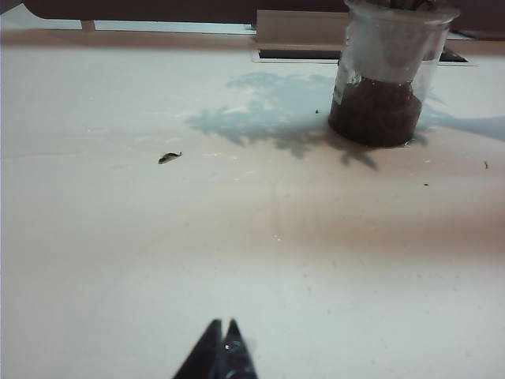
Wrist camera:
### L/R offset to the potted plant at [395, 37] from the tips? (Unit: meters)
right by 0.135 m

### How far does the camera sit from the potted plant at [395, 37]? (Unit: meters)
0.339 m

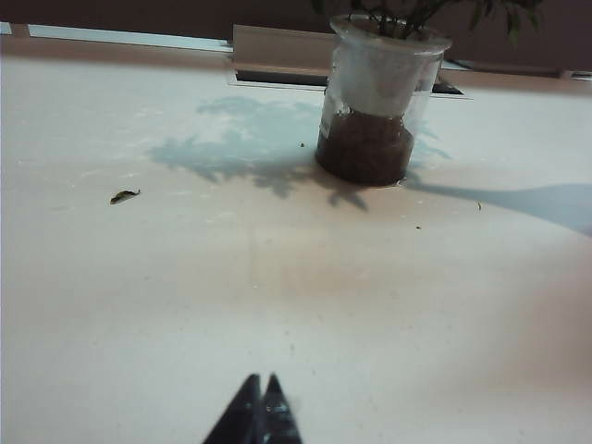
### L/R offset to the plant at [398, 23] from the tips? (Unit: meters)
right by 0.088 m

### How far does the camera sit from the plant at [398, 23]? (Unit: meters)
0.369 m

